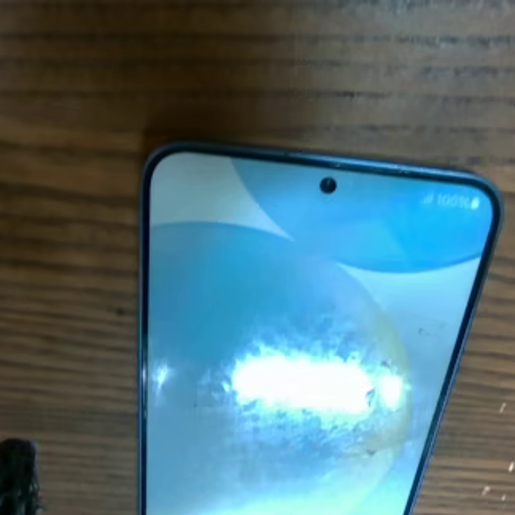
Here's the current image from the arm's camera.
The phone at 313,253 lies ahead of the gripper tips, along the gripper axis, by 3.4 cm.
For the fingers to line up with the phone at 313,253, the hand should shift 0.7 cm right.
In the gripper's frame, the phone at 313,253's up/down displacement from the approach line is 2.9 cm up.
